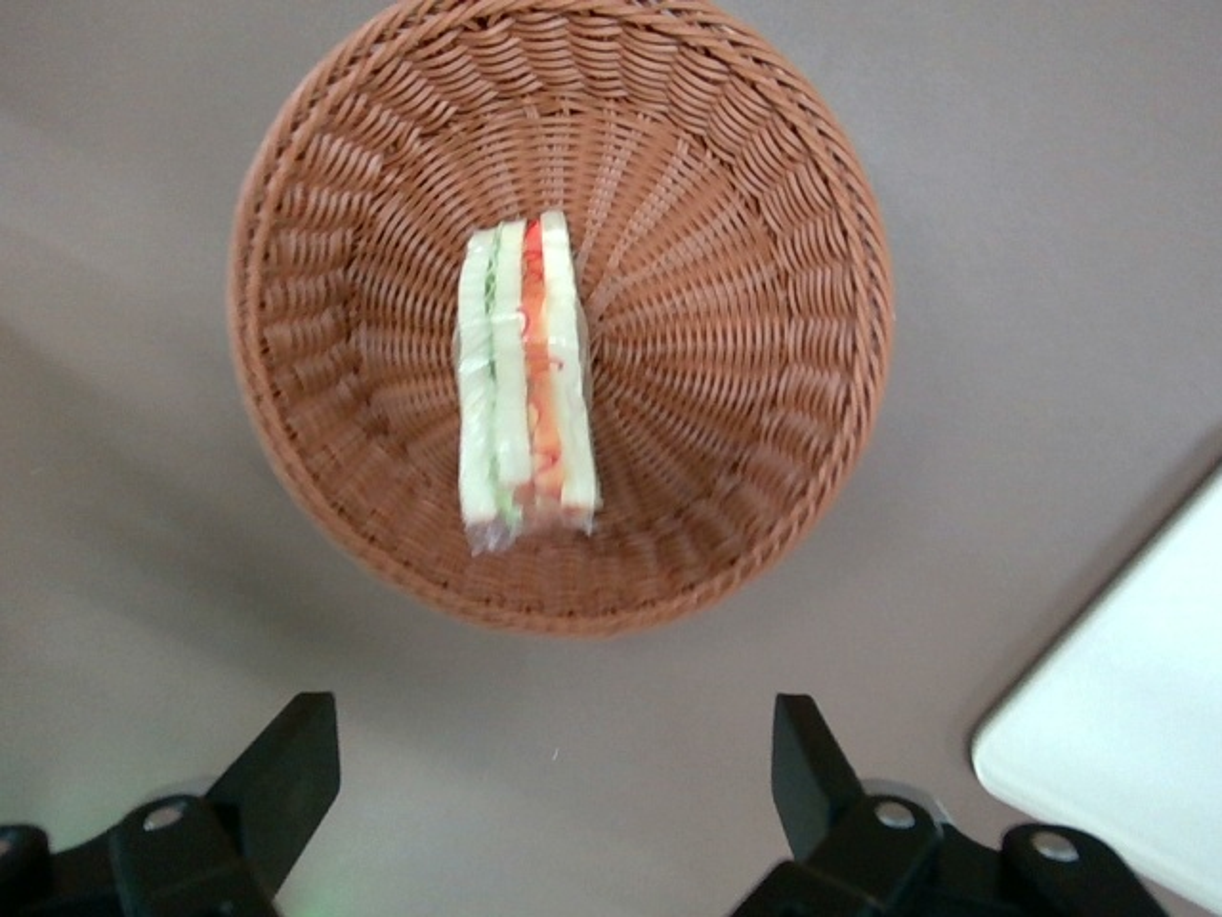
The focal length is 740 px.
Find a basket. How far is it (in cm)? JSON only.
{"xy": [764, 251], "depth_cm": 35.2}
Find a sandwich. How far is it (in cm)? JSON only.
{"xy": [522, 383], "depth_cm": 28.9}
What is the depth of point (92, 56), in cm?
34.8
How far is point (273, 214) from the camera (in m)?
0.317
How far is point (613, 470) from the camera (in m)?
0.392
